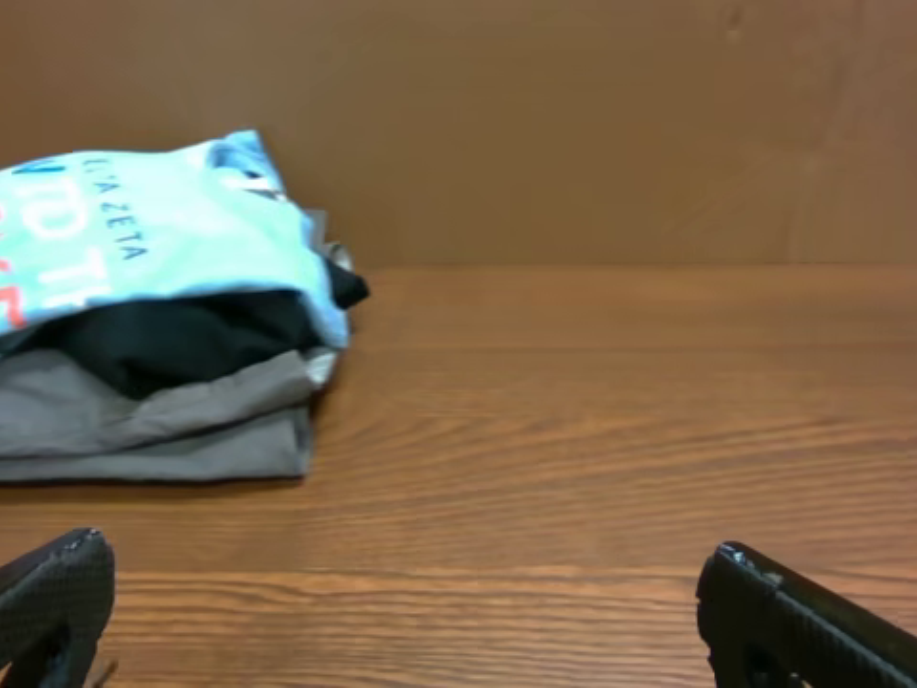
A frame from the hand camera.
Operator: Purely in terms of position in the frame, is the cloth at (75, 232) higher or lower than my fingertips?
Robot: higher
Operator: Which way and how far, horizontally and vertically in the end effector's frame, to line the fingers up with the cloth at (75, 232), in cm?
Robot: 19.3 centimetres left; 2.5 centimetres down
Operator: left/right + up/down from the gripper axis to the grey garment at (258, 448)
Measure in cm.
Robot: 8.4 centimetres left; 12.6 centimetres down
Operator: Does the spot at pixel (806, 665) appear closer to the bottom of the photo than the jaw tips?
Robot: yes
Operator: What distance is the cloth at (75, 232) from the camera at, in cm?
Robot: 35.4 centimetres
